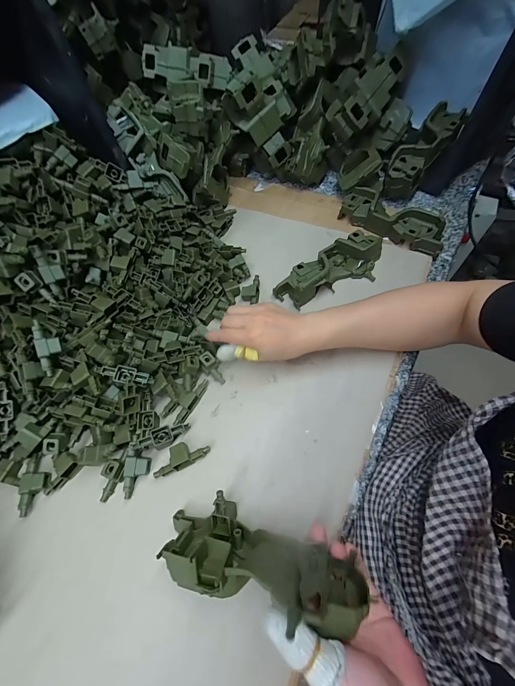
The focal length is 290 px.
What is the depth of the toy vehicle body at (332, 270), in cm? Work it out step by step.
Edges: (272, 290), (382, 248)
Physical size ≈ 18.3 cm
Apparent size = √((382 - 272)² + (290 - 248)²) = 118 px
Depth = focal length · physical size / apparent size = 290 · 18.3 / 118 = 45.0 cm
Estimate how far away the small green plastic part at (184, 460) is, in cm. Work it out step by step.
Edges: (153, 474), (210, 447)
Physical size ≈ 7.5 cm
Apparent size = √((210 - 153)² + (474 - 447)²) = 63 px
Depth = focal length · physical size / apparent size = 290 · 7.5 / 63 = 34.5 cm
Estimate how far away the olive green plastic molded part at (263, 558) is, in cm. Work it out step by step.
Edges: (173, 519), (368, 614)
Physical size ≈ 19.9 cm
Apparent size = √((368 - 173)² + (614 - 519)²) = 217 px
Depth = focal length · physical size / apparent size = 290 · 19.9 / 217 = 26.6 cm
